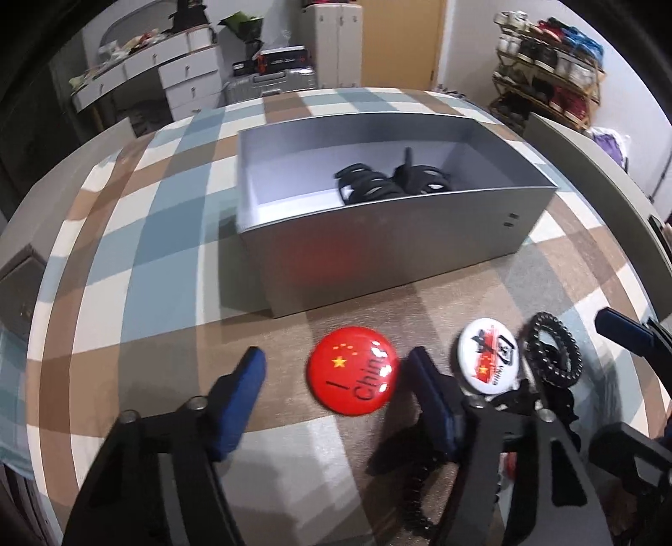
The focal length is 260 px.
If the image were flipped so that left becomes right, which side of the red badge located at <353, 364> would the white badge located at <488, 359> be on, right or left? Answer: left
Which way should the white badge located at <488, 359> slide to get farther from the centre of the photo, right or left? Answer: right
